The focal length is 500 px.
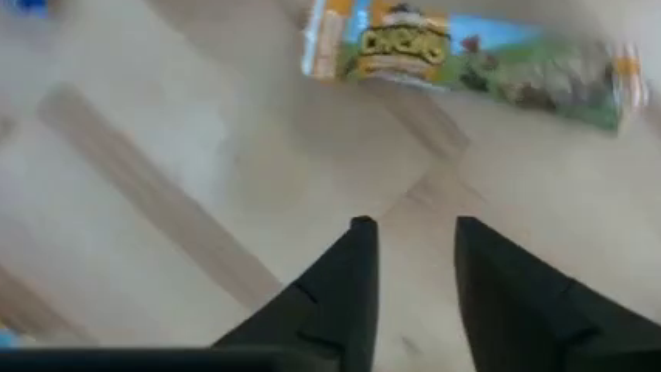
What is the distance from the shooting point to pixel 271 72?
0.205 meters

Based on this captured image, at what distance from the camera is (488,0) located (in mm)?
199

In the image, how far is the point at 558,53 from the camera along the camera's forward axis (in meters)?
0.187

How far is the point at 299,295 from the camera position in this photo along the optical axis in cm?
7.2

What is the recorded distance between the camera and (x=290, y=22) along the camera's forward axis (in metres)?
0.202

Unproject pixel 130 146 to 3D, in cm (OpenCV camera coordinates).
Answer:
(-8.0, -1.6, 21.1)

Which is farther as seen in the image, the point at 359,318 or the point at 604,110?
the point at 604,110

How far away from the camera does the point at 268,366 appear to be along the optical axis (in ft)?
0.118

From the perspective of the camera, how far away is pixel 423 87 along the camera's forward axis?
0.206 meters

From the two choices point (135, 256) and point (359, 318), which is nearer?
point (359, 318)

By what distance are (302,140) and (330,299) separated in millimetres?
145

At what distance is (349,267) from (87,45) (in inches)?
6.77

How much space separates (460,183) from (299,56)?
86 mm

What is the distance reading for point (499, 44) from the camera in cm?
18.1

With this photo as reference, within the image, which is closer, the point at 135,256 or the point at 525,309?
the point at 525,309

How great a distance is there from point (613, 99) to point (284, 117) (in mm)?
133

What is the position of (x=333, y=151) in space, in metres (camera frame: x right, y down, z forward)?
(0.002, -0.015, 0.211)

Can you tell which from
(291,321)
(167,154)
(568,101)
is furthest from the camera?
(167,154)

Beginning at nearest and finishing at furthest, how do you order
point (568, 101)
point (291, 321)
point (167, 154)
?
point (291, 321)
point (568, 101)
point (167, 154)

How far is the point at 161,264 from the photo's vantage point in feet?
0.722

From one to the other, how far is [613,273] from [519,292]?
0.183 m

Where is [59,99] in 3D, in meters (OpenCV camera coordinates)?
(-0.107, -0.034, 0.208)

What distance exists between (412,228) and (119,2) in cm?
14.9
